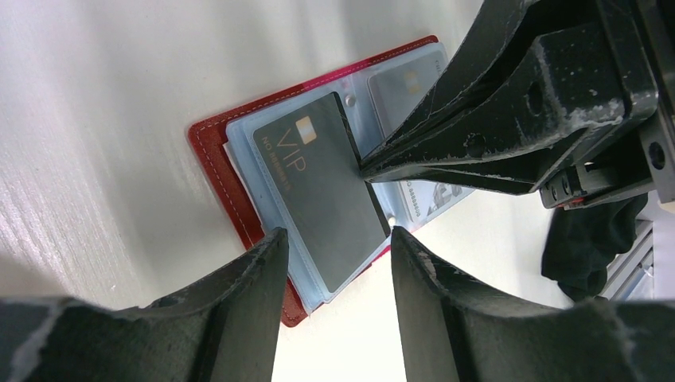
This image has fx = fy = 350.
Operator: Actual length of the black VIP card seen at (303, 142), please. Measure in cm.
Robot: 8.5 centimetres
Operator: Distance from the red card holder seen at (207, 137) to the black VIP card seen at (303, 142) in cm?
Robot: 4.2 centimetres
Operator: Tell me the distance between the camera and the red card holder. Measure in cm.
Robot: 14.1 centimetres
Operator: What distance is the black VIP card seen at (303, 142) from the camera at in cm?
Robot: 16.0 centimetres
